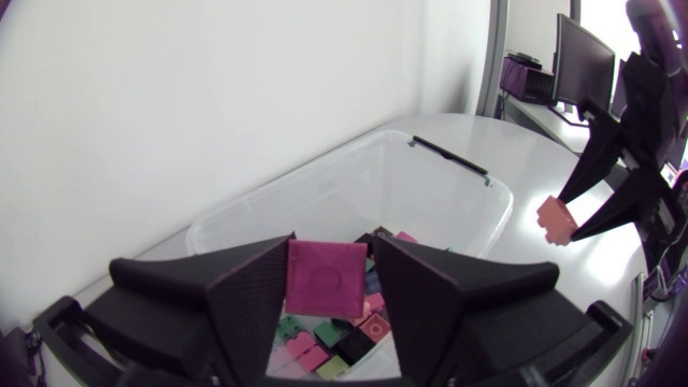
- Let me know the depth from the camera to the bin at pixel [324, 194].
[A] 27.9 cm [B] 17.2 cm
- A
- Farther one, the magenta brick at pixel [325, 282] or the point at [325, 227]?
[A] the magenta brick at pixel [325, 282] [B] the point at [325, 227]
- B
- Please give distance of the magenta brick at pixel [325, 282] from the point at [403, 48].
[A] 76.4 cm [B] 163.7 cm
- A
